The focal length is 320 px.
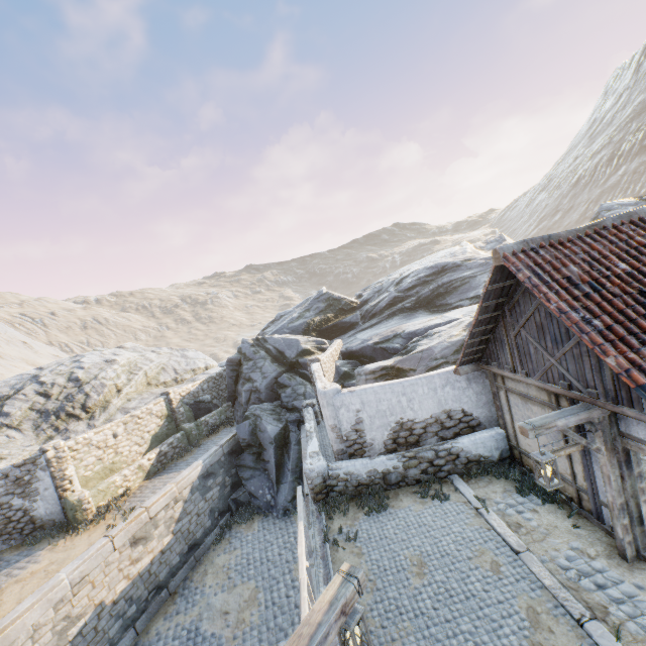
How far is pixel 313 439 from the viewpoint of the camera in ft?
40.4

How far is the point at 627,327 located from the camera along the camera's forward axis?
4633mm

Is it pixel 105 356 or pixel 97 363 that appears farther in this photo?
pixel 105 356

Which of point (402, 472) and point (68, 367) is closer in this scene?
point (402, 472)

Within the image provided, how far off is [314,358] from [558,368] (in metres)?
10.9

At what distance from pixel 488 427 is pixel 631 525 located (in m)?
3.97

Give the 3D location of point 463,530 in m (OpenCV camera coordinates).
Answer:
(3.25, 4.79, 7.45)

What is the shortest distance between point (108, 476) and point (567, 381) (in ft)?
56.9

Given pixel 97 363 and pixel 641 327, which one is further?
pixel 97 363

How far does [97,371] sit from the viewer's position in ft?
74.9

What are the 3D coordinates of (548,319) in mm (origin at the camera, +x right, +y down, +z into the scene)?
(4292, -67, 6145)

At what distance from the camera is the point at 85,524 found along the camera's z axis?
1211 cm

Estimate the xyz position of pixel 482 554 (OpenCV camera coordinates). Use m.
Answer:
(3.33, 4.82, 6.72)

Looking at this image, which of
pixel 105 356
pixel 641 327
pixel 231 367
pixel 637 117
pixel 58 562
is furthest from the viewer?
pixel 637 117

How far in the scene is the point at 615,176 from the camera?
243 ft

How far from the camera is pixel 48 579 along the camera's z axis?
966cm

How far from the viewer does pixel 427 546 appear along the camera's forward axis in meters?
7.28

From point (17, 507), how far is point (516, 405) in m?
17.7

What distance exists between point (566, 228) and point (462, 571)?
95.8 metres

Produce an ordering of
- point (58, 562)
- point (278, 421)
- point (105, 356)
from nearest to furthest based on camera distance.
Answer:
point (58, 562) < point (278, 421) < point (105, 356)

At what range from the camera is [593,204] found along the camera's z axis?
75.2 meters

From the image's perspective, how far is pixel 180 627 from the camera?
10719mm

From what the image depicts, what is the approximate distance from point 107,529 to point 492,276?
14.7 metres
